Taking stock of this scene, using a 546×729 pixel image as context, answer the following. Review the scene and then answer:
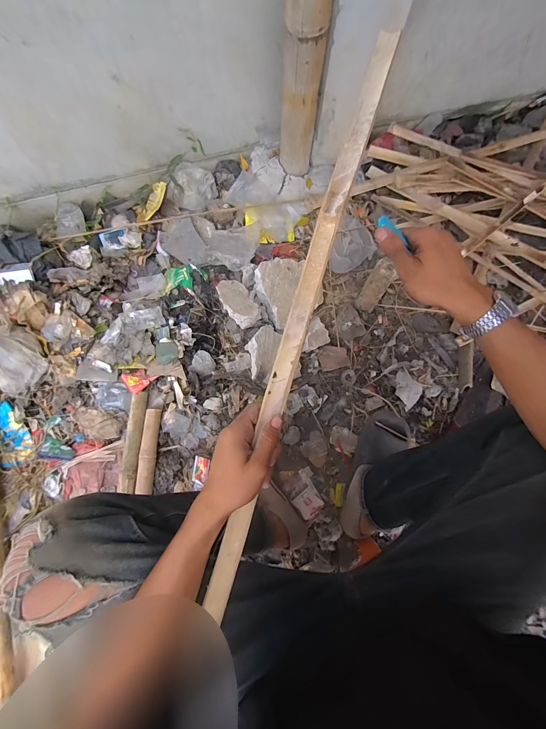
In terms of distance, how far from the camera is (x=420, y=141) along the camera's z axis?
0.887 meters

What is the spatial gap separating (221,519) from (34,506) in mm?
673

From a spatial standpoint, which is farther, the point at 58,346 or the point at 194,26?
the point at 58,346

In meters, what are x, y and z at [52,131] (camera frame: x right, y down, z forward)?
(-0.538, -0.568, 0.723)

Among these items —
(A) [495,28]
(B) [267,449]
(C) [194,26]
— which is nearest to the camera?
(B) [267,449]

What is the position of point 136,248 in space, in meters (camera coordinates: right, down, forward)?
(-0.412, -0.349, 0.893)

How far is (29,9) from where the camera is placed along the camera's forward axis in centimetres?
53.1

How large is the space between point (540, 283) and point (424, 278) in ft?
2.593

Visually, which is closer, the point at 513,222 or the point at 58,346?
the point at 58,346

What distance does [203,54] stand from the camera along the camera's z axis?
0.663 m

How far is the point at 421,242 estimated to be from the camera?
35.7cm

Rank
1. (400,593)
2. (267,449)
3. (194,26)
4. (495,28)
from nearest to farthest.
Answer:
(267,449) → (400,593) → (194,26) → (495,28)

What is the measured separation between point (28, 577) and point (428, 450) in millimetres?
618

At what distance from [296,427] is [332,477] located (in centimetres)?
15.3

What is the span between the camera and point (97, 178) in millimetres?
864

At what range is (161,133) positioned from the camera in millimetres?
790

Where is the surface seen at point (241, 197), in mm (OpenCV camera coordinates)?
(-99, -517, 917)

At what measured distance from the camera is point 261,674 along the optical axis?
381 mm

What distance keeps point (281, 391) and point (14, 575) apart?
34.1 cm

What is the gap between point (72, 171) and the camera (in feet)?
2.712

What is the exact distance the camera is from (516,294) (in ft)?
2.861

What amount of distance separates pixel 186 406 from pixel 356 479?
1.495ft

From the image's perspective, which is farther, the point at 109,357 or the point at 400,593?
the point at 109,357
